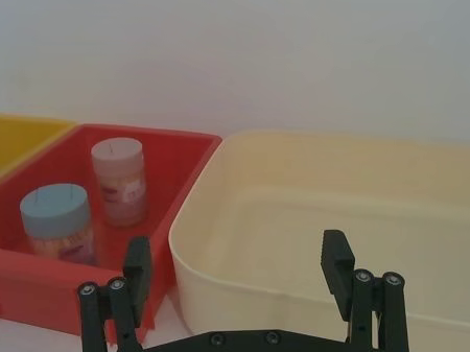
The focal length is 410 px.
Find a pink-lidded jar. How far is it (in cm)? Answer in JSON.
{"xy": [118, 162], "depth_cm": 38.7}
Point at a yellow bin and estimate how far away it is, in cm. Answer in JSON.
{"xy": [6, 139], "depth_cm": 52.8}
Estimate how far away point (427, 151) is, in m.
0.44
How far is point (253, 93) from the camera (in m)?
0.52
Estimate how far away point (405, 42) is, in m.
0.46
